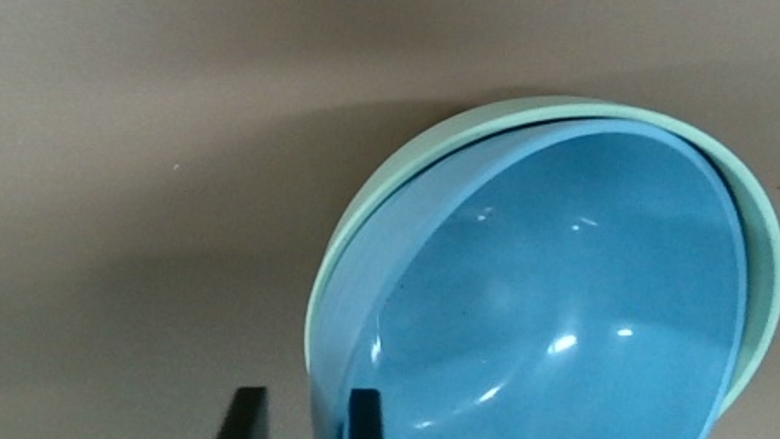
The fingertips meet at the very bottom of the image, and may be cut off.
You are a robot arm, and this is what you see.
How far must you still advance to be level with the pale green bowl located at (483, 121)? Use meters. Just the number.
0.038
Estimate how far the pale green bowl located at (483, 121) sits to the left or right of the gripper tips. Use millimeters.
50 right
